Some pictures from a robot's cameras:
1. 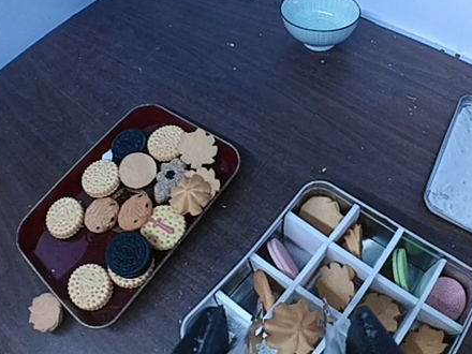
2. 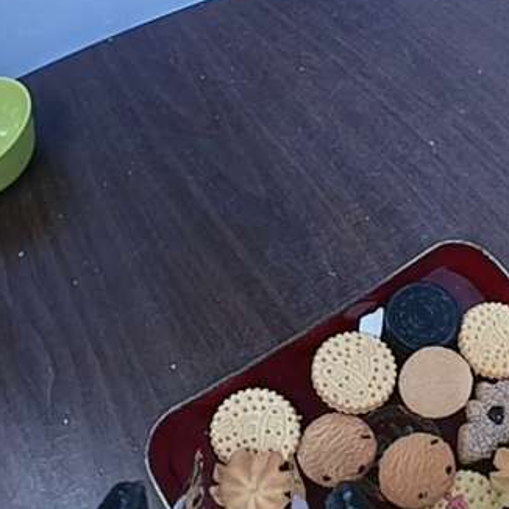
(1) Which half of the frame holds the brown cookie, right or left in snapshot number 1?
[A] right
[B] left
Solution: [B]
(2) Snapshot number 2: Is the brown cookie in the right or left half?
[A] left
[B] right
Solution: [B]
